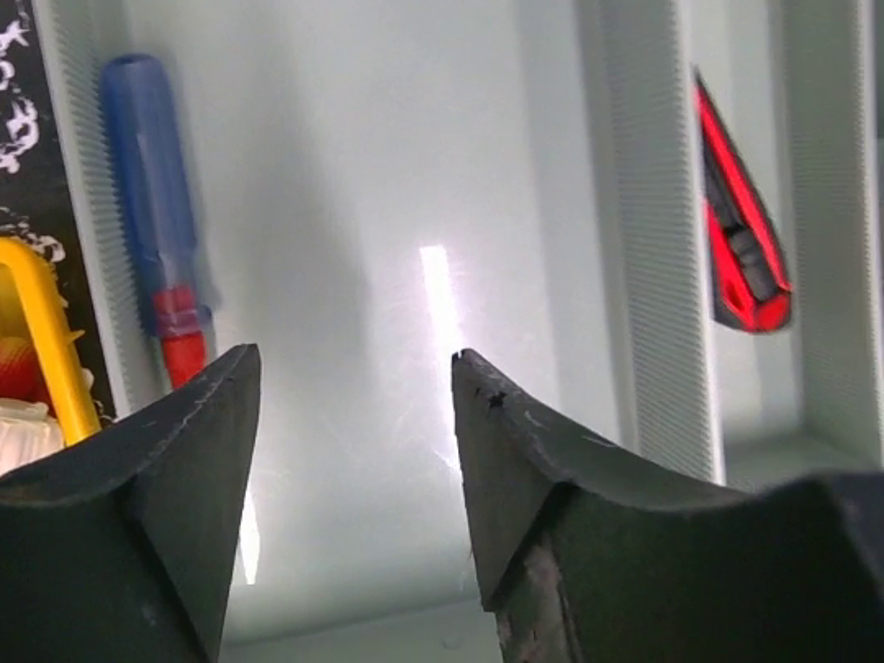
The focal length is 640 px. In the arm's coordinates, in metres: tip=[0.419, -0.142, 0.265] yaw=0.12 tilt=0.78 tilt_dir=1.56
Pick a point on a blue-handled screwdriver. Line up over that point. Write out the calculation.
Blue-handled screwdriver: pixel (156, 230)
Where the gripper would land: (332, 318)
Gap right in the picture: about -0.052 m
Gap up in the picture: about 0.028 m
Picture right, in the arm's axes = (cos(yaw), sin(yaw)) = (cos(0.12), sin(0.12)) = (0.993, 0.120)
Picture up, in the arm's axes = (-sin(yaw), cos(yaw)) = (-0.120, 0.993)
Move = gap right * picture right + gap up * picture up = -0.052 * (0.993, 0.120) + 0.028 * (-0.120, 0.993) = (-0.055, 0.022) m
Target = tip + move = (0.419, -0.142) + (-0.055, 0.022) = (0.364, -0.120) m
Length of the move = sqrt((-0.055)^2 + 0.022^2) = 0.059 m
Lined up before moving (within 0.02 m)? 0.059 >= 0.02, so no
